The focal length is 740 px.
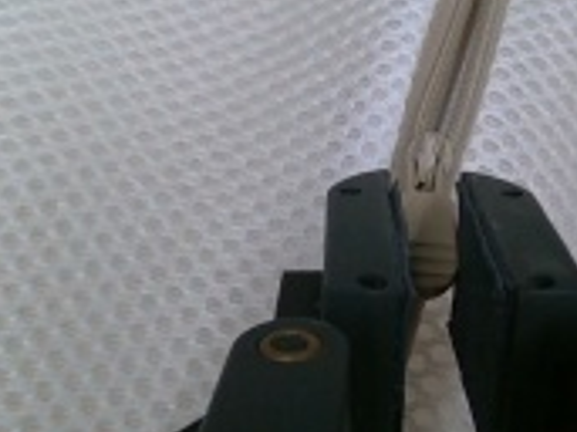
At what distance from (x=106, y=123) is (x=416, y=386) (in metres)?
0.08

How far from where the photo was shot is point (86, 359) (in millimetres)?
132

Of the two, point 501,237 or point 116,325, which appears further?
point 116,325

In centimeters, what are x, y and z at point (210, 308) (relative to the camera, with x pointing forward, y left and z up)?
(13.4, 1.3, -1.7)

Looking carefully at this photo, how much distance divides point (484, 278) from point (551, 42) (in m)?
0.09

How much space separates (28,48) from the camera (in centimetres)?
15.1

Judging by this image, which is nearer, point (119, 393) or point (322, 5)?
point (119, 393)

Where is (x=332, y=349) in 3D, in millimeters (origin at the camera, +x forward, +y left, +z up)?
(75, -5, -14)

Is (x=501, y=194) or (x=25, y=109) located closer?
(x=501, y=194)

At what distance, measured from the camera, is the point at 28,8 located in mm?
154

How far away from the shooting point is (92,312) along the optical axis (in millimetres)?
135

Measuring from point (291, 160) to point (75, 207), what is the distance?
0.135 feet

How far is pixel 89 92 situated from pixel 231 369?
0.09 m

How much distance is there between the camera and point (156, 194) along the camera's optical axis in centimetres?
14.2

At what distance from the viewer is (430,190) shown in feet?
0.41

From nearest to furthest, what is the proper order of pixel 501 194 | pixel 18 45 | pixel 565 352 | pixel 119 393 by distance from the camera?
pixel 565 352
pixel 501 194
pixel 119 393
pixel 18 45

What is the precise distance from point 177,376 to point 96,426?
1.5 cm

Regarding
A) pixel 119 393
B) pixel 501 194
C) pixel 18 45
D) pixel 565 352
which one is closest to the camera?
pixel 565 352

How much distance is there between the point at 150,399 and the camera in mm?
129

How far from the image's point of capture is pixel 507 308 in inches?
3.14

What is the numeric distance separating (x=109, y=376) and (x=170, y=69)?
61mm

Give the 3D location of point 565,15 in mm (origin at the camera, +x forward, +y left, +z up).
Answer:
(159, -62, 45)

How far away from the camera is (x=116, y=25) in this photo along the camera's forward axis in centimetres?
15.3
